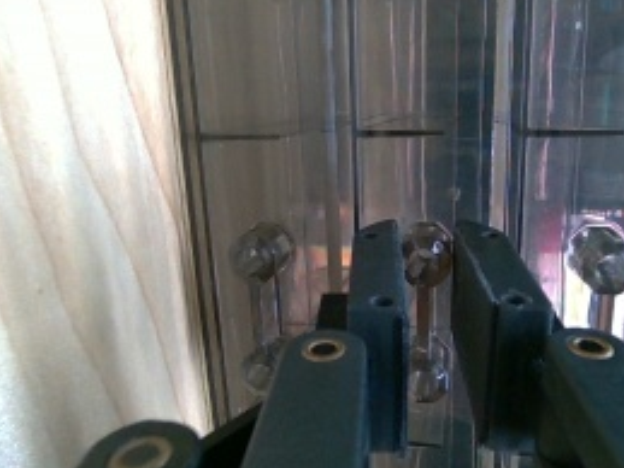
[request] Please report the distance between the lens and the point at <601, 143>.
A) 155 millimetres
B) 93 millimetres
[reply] B
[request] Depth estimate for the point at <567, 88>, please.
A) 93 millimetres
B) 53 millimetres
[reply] A
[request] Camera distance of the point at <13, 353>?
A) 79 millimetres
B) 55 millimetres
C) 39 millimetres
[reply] A
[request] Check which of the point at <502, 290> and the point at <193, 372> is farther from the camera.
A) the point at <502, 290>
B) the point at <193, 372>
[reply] B
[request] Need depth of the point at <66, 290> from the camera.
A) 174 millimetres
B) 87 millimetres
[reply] B
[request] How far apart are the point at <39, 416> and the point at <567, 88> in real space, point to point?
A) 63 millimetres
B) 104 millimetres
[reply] B
